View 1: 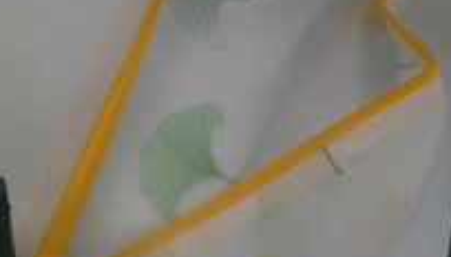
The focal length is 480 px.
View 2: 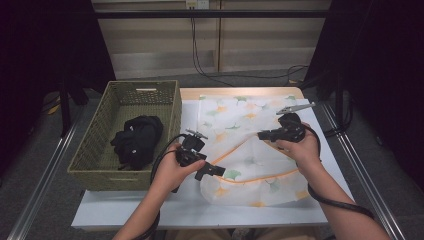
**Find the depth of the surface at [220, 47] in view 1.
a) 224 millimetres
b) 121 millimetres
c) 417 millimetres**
a)

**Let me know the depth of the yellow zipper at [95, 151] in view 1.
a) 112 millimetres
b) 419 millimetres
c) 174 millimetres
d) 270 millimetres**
c)

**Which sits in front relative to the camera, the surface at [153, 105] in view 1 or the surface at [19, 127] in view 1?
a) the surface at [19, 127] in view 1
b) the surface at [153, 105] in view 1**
a)

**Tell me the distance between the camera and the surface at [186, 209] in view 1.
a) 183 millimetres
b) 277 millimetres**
a)

